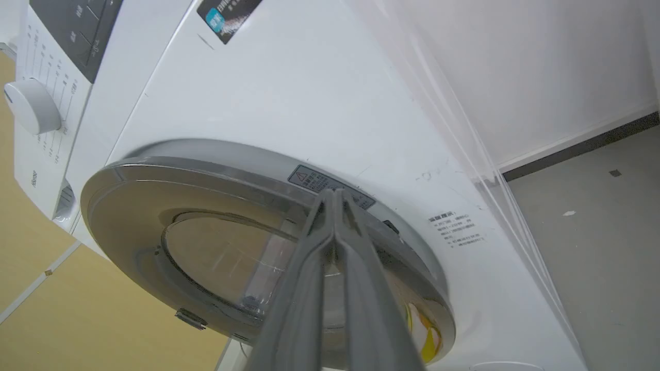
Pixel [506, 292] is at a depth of 10.6 in.
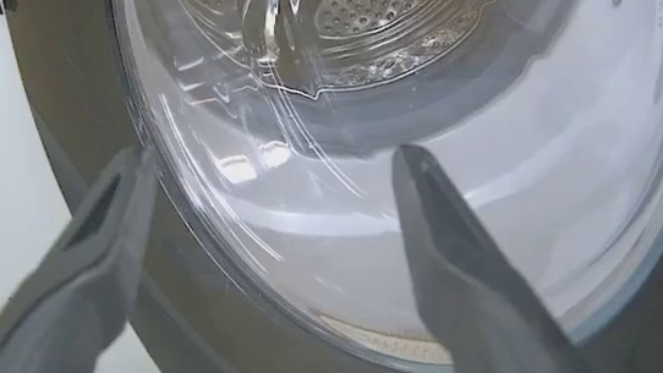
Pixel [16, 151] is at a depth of 18.4 in.
